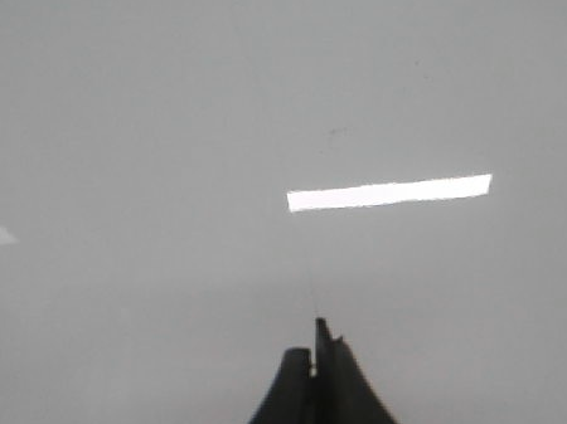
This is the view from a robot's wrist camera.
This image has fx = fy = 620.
Q: Report the depth value at pixel [98, 244]. No need to be exact. Tell me briefly.
A: Depth: 33 cm.
Q: Pixel [17, 189] is how far from the camera? No need to be exact. Tell me briefly.
A: The depth is 34 cm.
Q: Distance from pixel [98, 244] to pixel [451, 217]? No need to be exact. Tell me briefly.
A: Approximately 19 cm.
Q: How far off is pixel [272, 77] from whoever took this picture? No need to be exact. Tell me briefly.
A: Approximately 33 cm.
Q: For this image, determine the depth of pixel [451, 217]. No need to be exact. Tell me briefly.
A: Roughly 32 cm from the viewpoint.
Q: Please tell me the depth of pixel [536, 20] as seen from the camera. No need to be exact. Tell me briefly.
A: It's roughly 32 cm from the lens.
Q: What's the as-the-crow-flies distance from pixel [17, 189] to pixel [536, 20]? No need to be exact. Tell me briefly.
A: Looks like 29 cm.
